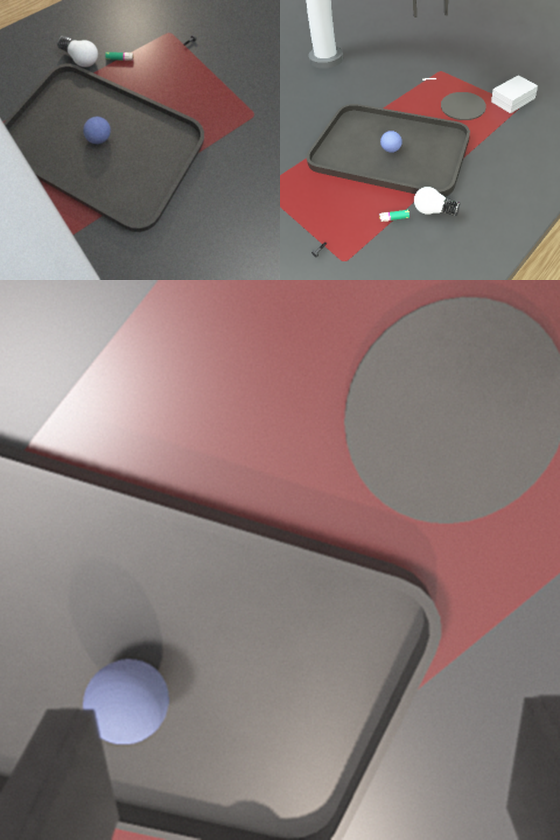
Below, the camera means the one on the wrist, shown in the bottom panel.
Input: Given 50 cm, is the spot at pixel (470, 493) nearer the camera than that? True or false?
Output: true
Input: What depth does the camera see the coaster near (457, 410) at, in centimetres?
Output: about 28.3 cm
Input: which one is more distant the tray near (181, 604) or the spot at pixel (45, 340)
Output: the tray near (181, 604)
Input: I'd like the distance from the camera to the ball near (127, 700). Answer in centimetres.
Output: about 30.5 cm
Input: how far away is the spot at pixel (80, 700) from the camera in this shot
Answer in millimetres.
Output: about 351 mm
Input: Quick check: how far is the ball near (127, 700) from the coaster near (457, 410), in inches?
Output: about 8.2 in
